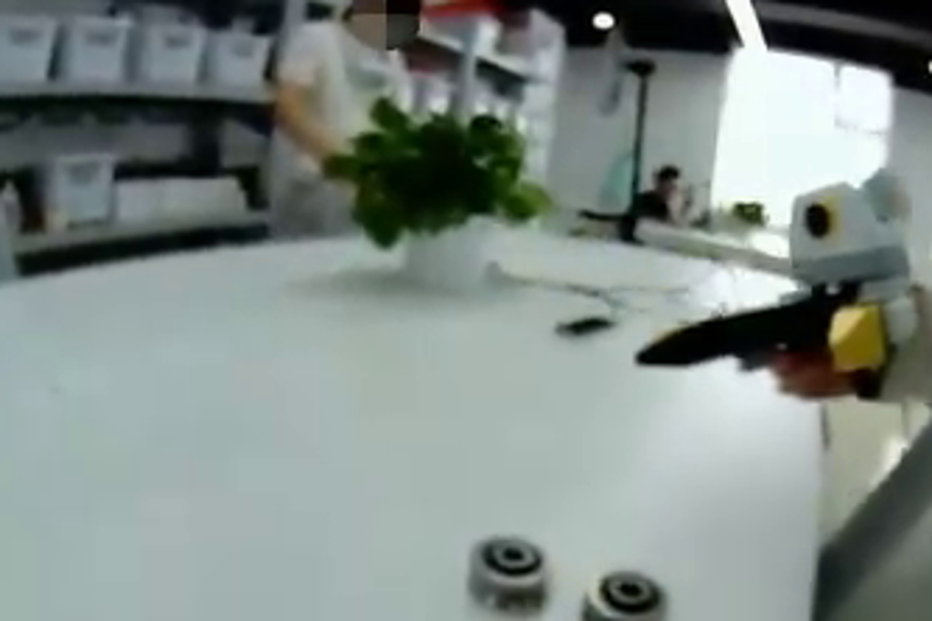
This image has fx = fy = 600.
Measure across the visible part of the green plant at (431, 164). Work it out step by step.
Physical size ≈ 28.8 cm
Edge pixels: (341, 181), (521, 149)
Apparent size = √((521 - 341)² + (181 - 149)²) = 183 px
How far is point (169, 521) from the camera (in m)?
0.305
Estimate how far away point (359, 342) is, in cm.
65.8
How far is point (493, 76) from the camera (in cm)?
395.1
